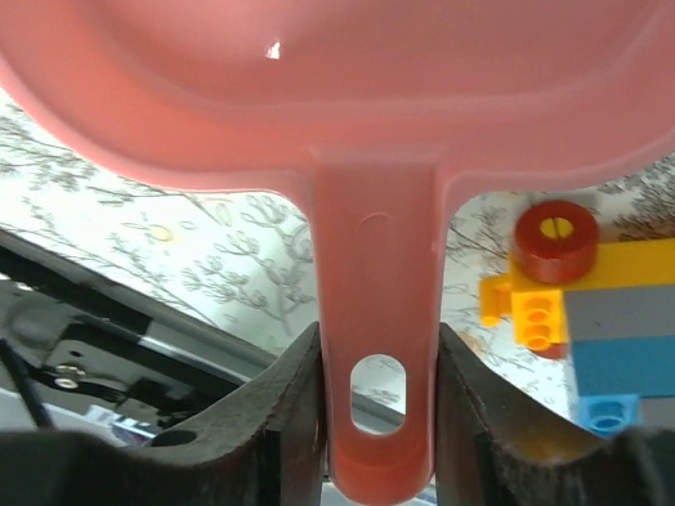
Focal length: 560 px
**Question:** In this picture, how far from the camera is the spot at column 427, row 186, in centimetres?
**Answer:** The camera is 11.0 centimetres from the spot at column 427, row 186.

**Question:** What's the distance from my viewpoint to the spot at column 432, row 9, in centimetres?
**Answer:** Around 12.0 centimetres.

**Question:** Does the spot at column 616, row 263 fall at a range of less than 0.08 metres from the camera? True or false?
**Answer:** False.

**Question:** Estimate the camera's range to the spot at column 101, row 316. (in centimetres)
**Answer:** 27.0 centimetres from the camera.

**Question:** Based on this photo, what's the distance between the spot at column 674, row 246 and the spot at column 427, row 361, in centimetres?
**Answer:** 10.8 centimetres

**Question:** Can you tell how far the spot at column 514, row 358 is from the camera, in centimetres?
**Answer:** Depth: 26.1 centimetres.

